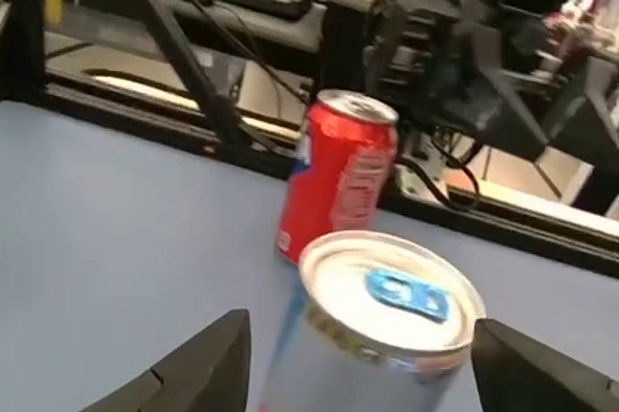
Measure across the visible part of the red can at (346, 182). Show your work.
Physical size ≈ 5.9 cm
Opposite edges: (294, 169), (378, 191)
Size in pixels = √((378 − 294)² + (191 − 169)²) = 87 px
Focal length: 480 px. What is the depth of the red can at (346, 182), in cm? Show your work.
Distance = focal length × physical size ÷ size in pixels = 480 × 5.9 ÷ 87 = 32.6 cm
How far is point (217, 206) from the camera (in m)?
0.40
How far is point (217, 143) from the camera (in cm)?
47.1
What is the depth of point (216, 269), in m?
0.33
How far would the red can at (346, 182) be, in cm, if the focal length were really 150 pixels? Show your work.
Distance = focal length × physical size ÷ size in pixels = 150 × 5.9 ÷ 87 = 10.2 cm
